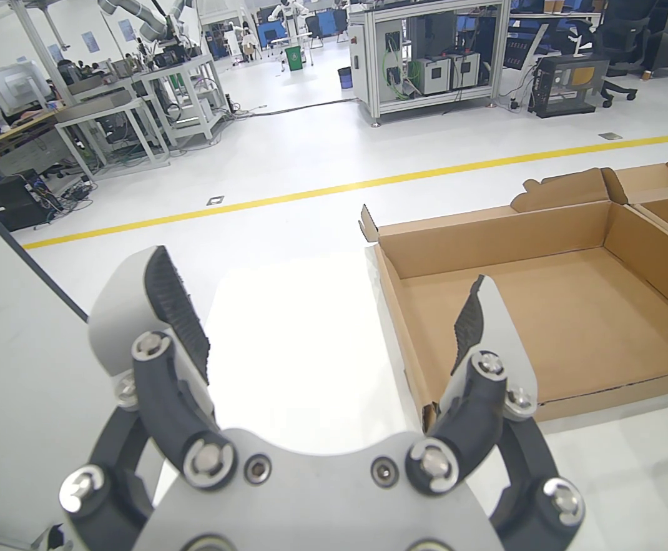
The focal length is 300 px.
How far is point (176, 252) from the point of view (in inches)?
71.37

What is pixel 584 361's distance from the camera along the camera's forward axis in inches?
11.62

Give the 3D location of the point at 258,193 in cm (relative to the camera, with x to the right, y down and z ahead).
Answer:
(-57.4, -61.7, 221.0)

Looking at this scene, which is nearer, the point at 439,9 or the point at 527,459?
the point at 527,459

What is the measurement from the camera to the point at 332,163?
2383mm

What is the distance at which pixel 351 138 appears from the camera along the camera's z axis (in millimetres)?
2703

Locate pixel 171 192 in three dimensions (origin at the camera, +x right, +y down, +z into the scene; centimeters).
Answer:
(-142.5, -72.9, 249.3)

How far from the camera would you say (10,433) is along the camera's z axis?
33.4 centimetres

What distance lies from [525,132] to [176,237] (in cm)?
273.6

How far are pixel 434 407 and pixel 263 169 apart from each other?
2.609 meters

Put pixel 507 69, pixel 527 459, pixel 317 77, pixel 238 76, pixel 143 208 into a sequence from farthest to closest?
pixel 238 76
pixel 317 77
pixel 507 69
pixel 143 208
pixel 527 459

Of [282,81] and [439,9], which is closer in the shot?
[439,9]

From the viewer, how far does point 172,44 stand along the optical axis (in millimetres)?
2966

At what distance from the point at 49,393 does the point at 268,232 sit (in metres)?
1.488

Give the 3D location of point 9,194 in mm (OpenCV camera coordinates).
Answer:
(-2853, -702, 2289)

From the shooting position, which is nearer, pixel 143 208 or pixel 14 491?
pixel 14 491

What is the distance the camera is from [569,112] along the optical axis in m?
2.456

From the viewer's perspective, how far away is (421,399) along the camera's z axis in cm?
23.2

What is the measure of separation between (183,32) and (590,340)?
4555 mm

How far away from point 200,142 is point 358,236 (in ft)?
9.106

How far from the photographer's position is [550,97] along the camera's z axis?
2450mm

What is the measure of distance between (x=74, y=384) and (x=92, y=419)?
0.065 m

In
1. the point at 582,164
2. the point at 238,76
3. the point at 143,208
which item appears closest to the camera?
the point at 582,164
